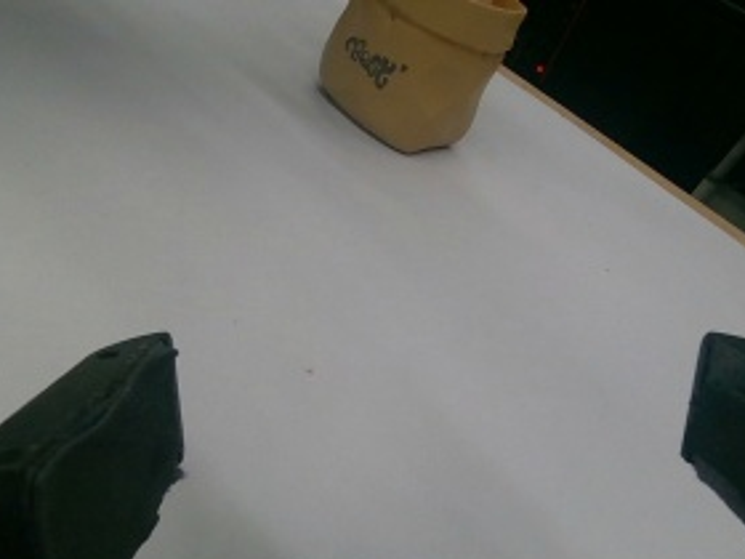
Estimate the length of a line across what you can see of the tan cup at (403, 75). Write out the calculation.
Actual span ≈ 8.6 cm
Edges: (320, 75), (490, 75)
Span in pixels = 490 - 320 = 170 px
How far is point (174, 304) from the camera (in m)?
0.17
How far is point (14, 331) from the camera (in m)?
0.14
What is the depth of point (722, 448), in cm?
8.3
